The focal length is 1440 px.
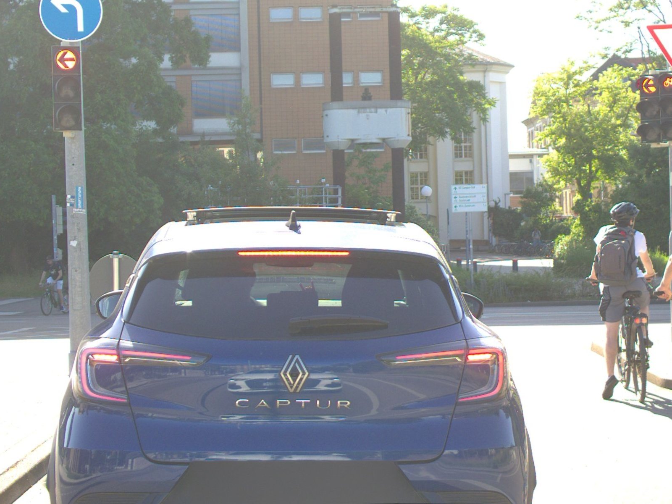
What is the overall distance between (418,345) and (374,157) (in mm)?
63370

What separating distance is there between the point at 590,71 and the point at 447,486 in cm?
6755

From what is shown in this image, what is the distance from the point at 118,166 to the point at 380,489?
160 ft

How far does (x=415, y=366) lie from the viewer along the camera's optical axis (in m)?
4.99

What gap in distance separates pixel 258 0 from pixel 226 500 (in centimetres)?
7595

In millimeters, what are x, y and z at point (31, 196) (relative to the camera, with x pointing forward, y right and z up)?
(50771, -10732, 1927)

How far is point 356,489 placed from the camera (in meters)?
4.89

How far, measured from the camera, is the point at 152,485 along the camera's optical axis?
4.88 metres

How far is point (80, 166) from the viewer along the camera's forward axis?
54.5 meters

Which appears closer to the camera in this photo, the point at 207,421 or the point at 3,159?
the point at 207,421

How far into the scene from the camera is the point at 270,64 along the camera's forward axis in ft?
261

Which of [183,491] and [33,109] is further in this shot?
[33,109]

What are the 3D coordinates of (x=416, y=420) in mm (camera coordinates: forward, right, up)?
(4944, 274, -575)

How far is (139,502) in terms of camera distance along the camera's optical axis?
15.9 ft

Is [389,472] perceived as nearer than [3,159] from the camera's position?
Yes

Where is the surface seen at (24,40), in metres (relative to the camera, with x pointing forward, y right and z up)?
(50.28, -10.89, 7.33)

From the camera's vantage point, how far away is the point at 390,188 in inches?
2531

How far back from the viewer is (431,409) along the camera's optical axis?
16.2 feet

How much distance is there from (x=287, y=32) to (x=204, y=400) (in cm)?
7564

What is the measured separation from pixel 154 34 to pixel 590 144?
28.4m

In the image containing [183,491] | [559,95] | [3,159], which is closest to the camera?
[183,491]

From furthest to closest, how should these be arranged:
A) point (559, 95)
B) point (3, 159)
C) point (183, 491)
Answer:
point (559, 95)
point (3, 159)
point (183, 491)

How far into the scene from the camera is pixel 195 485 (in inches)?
193
